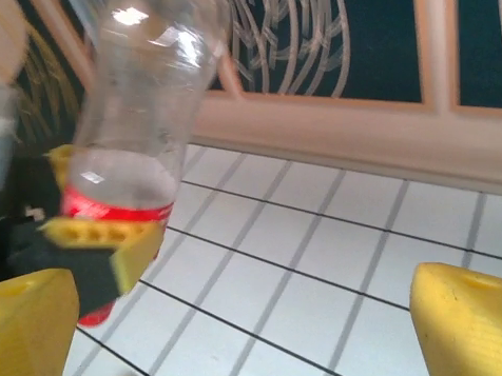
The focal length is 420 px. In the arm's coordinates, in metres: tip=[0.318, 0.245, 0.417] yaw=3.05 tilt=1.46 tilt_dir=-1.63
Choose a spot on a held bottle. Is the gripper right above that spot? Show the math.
Held bottle: at (143, 88)
Going straight down, the gripper lands: below the picture
Gap right in the picture ≈ -0.050 m
Gap up in the picture ≈ 0.129 m
Picture right, in the arm's axes = (cos(yaw), sin(yaw)) = (cos(3.05), sin(3.05)) = (-0.996, 0.091)
Picture up, in the arm's axes = (-sin(yaw), cos(yaw)) = (-0.091, -0.996)
Move = gap right × picture right + gap up × picture up = -0.050 × (-0.996, 0.091) + 0.129 × (-0.091, -0.996) = (0.038, -0.133) m
Goal = tip + move = (0.318, 0.245) + (0.038, -0.133) = (0.356, 0.112) m
Distance to move = √(0.038² + (-0.133)²) = 0.138 m
Lined up (within 0.02 m)? 0.138 ≥ 0.02, so no
